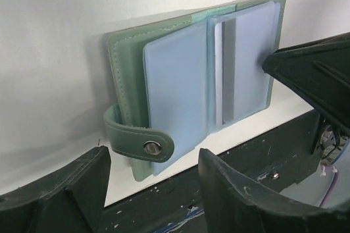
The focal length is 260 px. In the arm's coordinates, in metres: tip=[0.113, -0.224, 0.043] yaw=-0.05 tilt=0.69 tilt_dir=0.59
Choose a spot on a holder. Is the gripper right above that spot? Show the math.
Holder: pixel (153, 157)
Spot straight below the gripper: (126, 126)
Offset right in the picture ≈ -0.008 m (measured in the arm's xy plane; from this camera angle, the point appears right of the landing spot)
Offset up in the picture ≈ 0.010 m (measured in the arm's xy plane; from this camera angle, the point appears below the landing spot)
Picture right, in the arm's axes = (cos(yaw), sin(yaw)) = (cos(-0.05), sin(-0.05)) = (0.999, -0.050)
Picture up, in the arm's axes = (-sin(yaw), cos(yaw)) = (0.050, 0.999)
Move = offset right · picture right + offset up · picture up = -0.008 · (0.999, -0.050) + 0.010 · (0.050, 0.999) = (-0.007, 0.010) m
New position = tip + move = (0.113, -0.224) + (-0.007, 0.010) = (0.106, -0.214) m
Distance to move = √((-0.007)² + 0.010²) = 0.012 m
Lined up (within 0.02 m)? 0.012 < 0.02, so yes
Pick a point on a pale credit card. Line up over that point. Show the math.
Pale credit card: pixel (247, 61)
Spot straight below the gripper: (126, 126)
Offset right in the picture ≈ 0.102 m
Offset up in the picture ≈ 0.032 m
Picture right, in the arm's axes = (cos(yaw), sin(yaw)) = (cos(-0.05), sin(-0.05)) = (0.999, -0.050)
Picture up, in the arm's axes = (-sin(yaw), cos(yaw)) = (0.050, 0.999)
Move = offset right · picture right + offset up · picture up = 0.102 · (0.999, -0.050) + 0.032 · (0.050, 0.999) = (0.103, 0.027) m
New position = tip + move = (0.113, -0.224) + (0.103, 0.027) = (0.216, -0.197) m
Distance to move = √(0.103² + 0.027²) = 0.106 m
Lined up before the move (within 0.02 m)? 0.106 ≥ 0.02, so no
